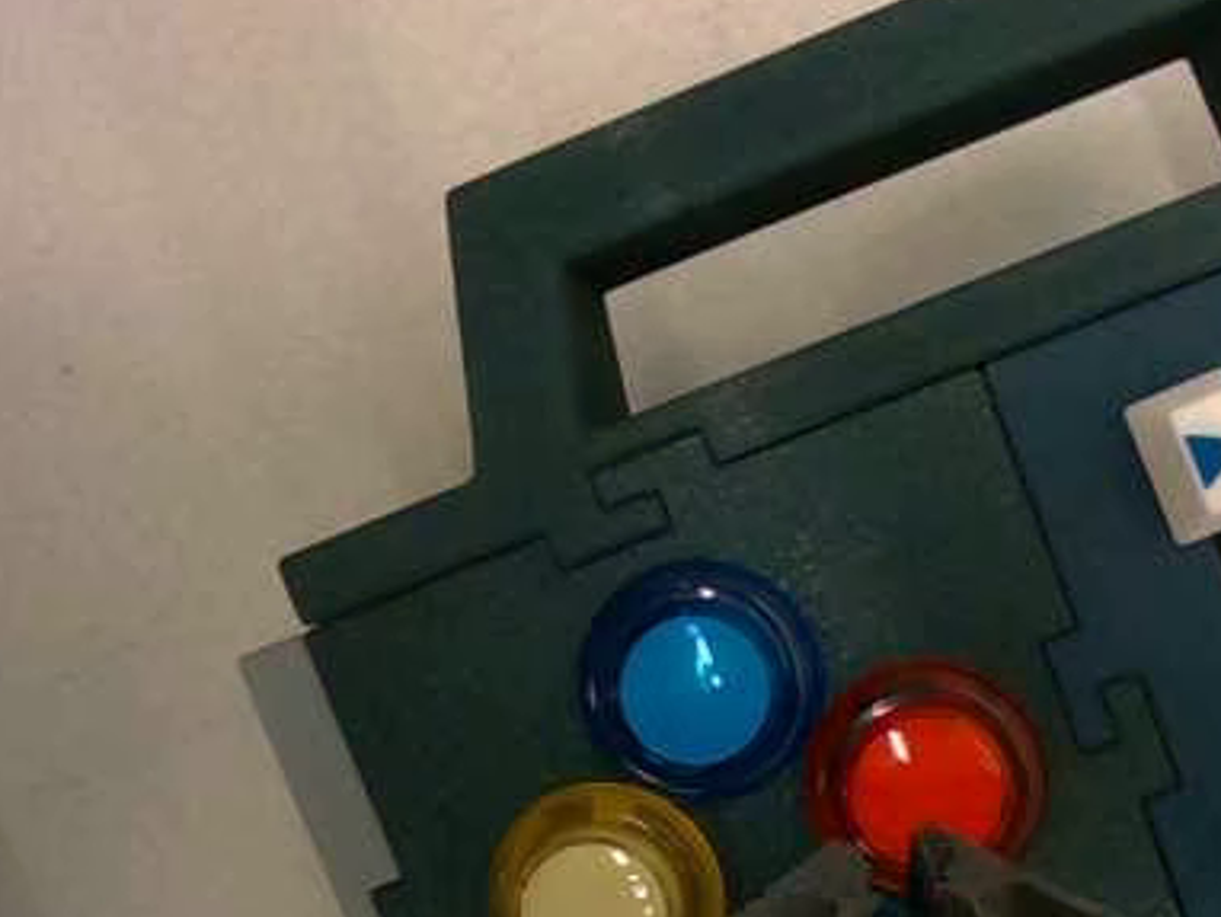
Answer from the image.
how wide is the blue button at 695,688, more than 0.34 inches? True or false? true
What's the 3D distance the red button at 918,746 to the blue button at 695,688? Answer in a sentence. The real-world distance between the red button at 918,746 and the blue button at 695,688 is approximately 1.2 inches.
